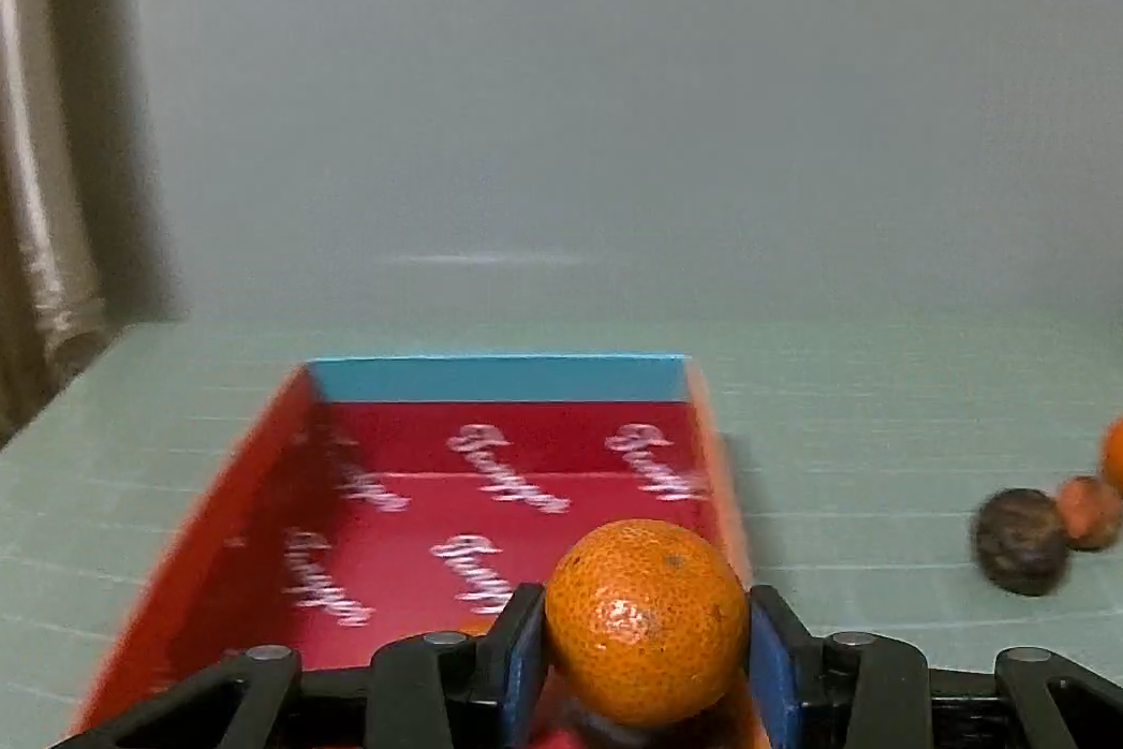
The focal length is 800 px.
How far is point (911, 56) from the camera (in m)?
0.454
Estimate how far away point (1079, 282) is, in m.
0.516
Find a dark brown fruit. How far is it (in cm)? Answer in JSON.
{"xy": [1022, 556], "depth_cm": 27.2}
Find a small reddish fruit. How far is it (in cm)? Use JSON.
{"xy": [1092, 513], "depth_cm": 28.8}
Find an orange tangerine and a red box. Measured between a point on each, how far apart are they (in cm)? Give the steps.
Orange tangerine: pixel (647, 620), depth ≈ 12.5 cm
Red box: pixel (393, 529), depth ≈ 30.8 cm
Gap across the image ≈ 10.4 cm
Depth gap = 30.8 - 12.5 = 18.3 cm
Straight-line distance = sqrt(gap across the image^2 + depth gap^2) = sqrt(10.4^2 + 18.3^2) = 21.0 cm
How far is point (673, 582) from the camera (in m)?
0.130
